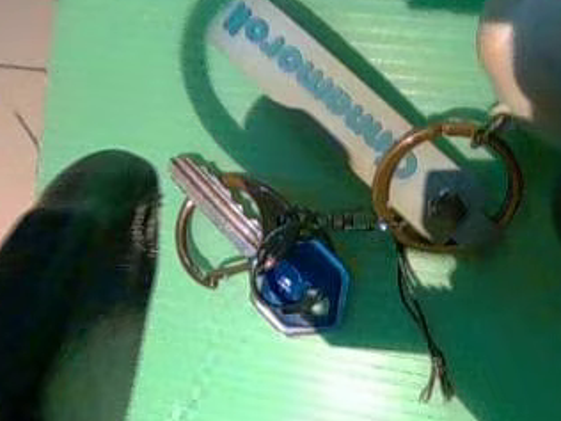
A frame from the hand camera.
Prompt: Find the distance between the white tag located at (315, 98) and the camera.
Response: Estimated at 13 cm.

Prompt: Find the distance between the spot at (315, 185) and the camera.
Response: Estimated at 14 cm.

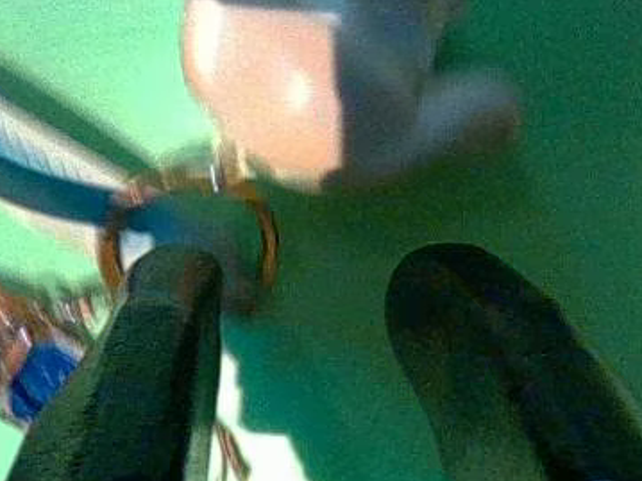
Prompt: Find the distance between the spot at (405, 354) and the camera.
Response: Estimated at 10 cm.

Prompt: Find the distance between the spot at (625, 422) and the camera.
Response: Estimated at 7 cm.

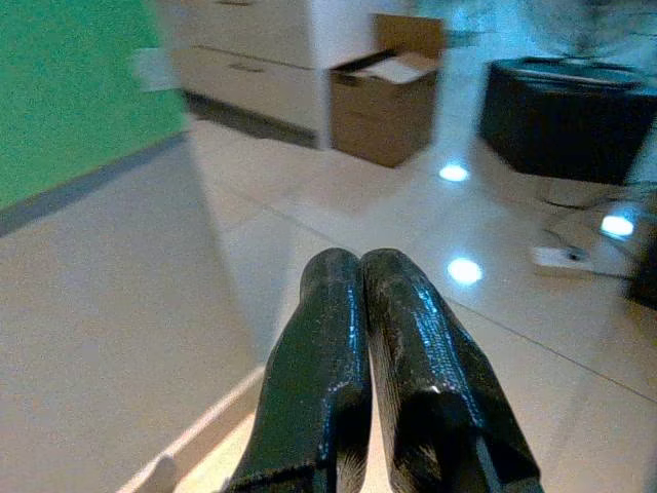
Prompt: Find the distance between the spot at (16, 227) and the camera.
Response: Estimated at 42 cm.

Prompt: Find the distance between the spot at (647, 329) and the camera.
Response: Estimated at 87 cm.

